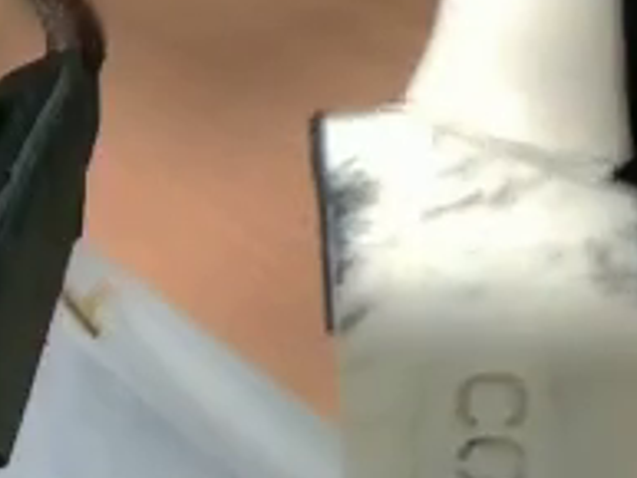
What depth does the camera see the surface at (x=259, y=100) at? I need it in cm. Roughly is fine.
62 cm
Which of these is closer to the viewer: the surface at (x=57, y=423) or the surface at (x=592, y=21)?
The surface at (x=592, y=21)
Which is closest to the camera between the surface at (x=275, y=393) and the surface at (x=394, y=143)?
The surface at (x=394, y=143)
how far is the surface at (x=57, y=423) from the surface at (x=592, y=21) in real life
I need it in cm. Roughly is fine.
148 cm
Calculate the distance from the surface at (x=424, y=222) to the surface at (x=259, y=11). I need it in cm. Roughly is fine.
54 cm
